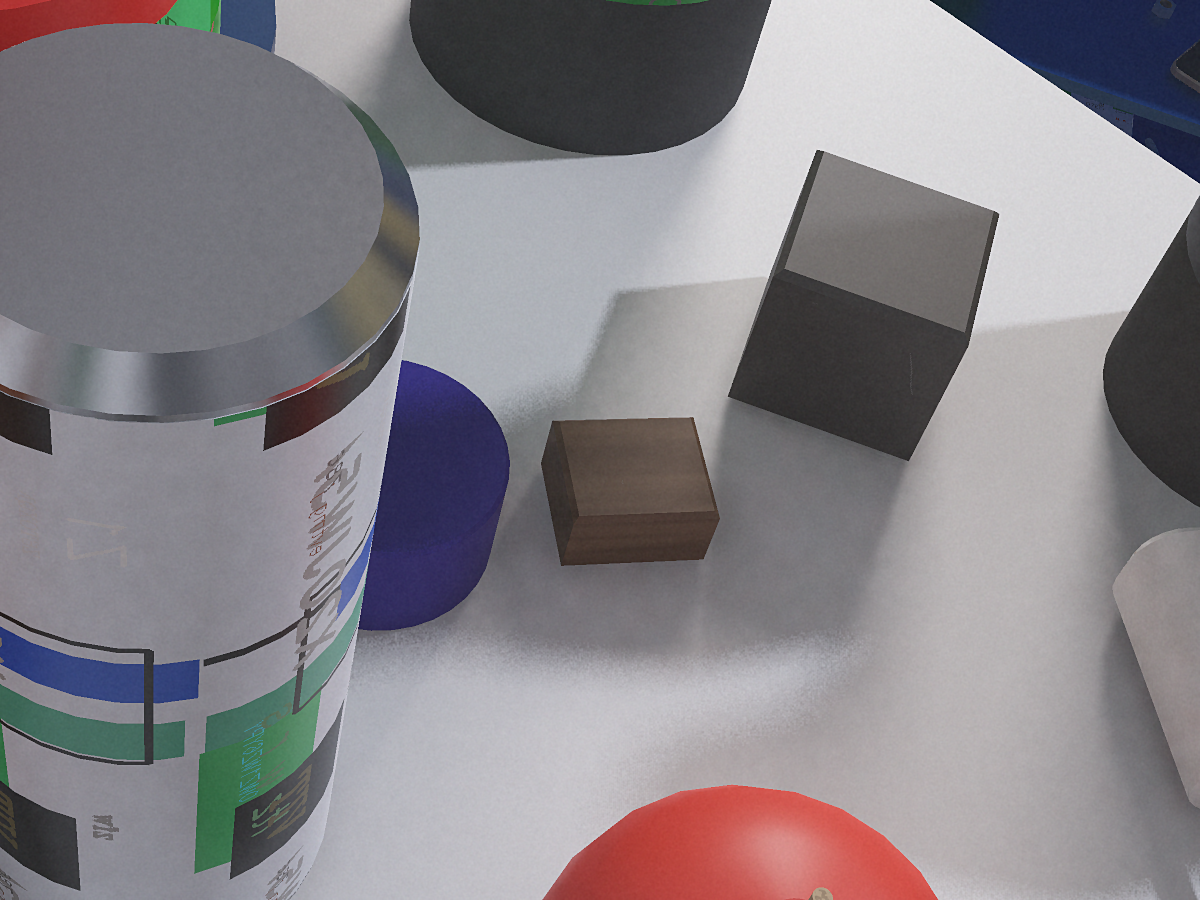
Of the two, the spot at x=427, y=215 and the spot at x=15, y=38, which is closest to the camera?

the spot at x=15, y=38

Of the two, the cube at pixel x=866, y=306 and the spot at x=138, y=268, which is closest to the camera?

the spot at x=138, y=268

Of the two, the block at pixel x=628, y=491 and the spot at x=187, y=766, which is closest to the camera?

the spot at x=187, y=766

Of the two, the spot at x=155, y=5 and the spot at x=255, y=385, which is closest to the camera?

the spot at x=255, y=385

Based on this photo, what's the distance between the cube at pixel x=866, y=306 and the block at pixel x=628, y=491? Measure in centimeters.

5.4 cm

